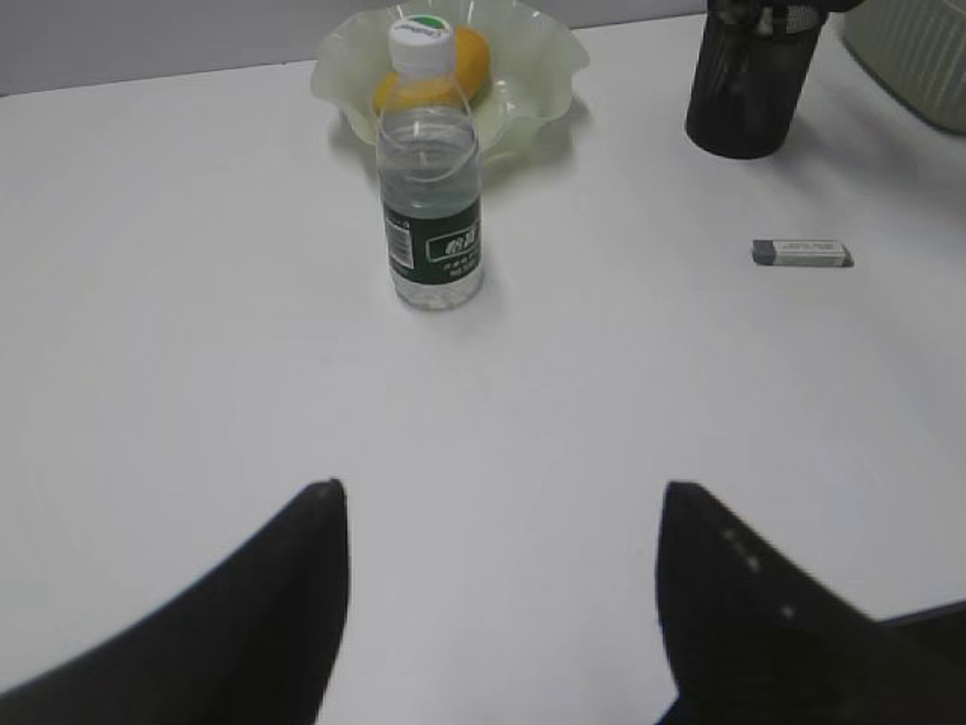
In a horizontally flipped copy of this image, which side of the bottle at (x=430, y=182) would the loose eraser at (x=802, y=252) be on, left or right? left
Suppose the camera were aimed squarely at the loose eraser at (x=802, y=252). Which way, right or left, should it pan to center the bottle at (x=430, y=182)? left
